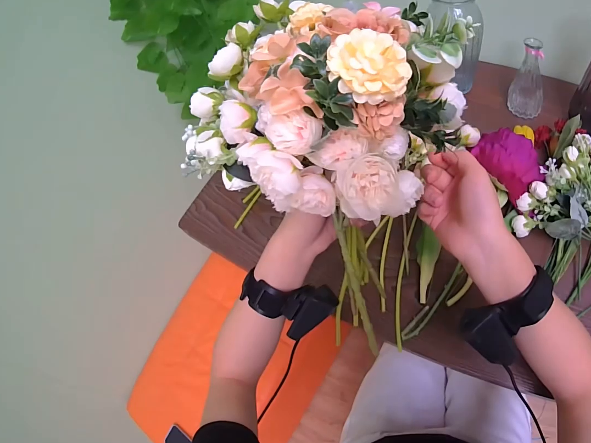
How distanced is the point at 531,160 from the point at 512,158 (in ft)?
0.10

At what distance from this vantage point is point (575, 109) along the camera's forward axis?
0.41m

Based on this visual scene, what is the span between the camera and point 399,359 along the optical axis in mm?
552

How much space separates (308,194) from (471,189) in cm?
14.0

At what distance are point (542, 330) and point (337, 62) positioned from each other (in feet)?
0.90

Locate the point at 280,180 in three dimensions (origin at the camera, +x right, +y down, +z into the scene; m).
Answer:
(-0.009, -0.024, 0.200)

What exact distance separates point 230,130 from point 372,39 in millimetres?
118

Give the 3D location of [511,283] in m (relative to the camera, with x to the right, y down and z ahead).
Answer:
(0.175, 0.056, 0.235)

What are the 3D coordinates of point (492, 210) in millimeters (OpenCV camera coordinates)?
(159, -7, 241)

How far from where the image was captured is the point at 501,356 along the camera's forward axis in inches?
10.02

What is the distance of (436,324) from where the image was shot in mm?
379

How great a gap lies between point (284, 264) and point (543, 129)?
1.475 feet

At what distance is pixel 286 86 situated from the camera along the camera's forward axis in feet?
0.61

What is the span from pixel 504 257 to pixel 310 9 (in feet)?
0.83

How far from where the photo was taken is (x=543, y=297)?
22.5 centimetres

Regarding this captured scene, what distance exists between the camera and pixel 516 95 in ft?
1.49

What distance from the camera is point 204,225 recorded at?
0.60m

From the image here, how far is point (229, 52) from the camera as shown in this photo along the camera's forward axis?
22.7 cm
